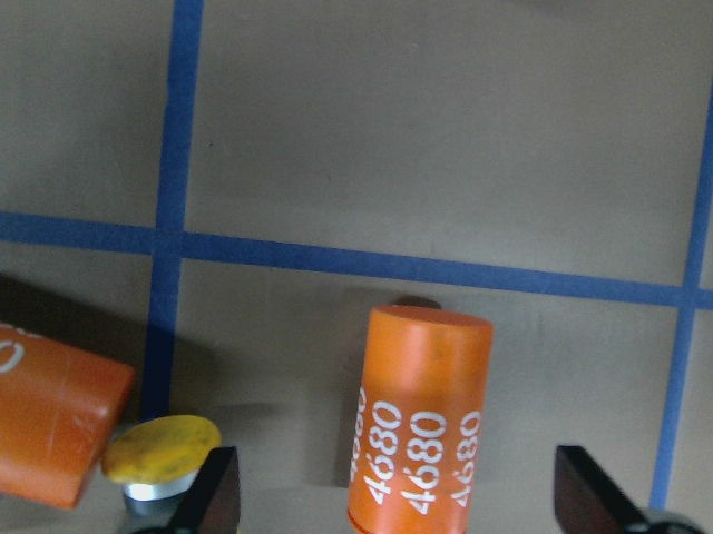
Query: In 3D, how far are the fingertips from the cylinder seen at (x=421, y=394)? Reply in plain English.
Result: The cylinder seen at (x=421, y=394) is located 2.2 centimeters from the end effector's fingertips.
